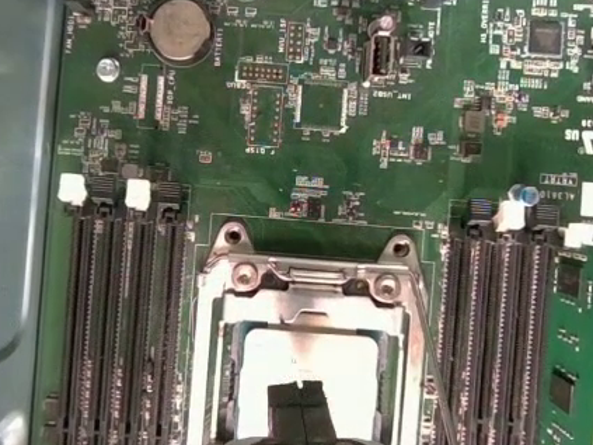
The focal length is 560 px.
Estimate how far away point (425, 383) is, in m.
0.184
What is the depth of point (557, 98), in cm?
18.7
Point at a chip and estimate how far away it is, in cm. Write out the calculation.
Pixel: (546, 32)
Edges: (545, 20), (545, 55)
Apparent size = 55 - 20 = 35 px
True size: about 1.2 cm
Distance = focal length * true size / apparent size = 560 * 1.2 / 35 = 19.2 cm
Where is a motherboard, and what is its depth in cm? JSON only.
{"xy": [310, 148], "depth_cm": 18.6}
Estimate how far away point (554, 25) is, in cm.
18.6
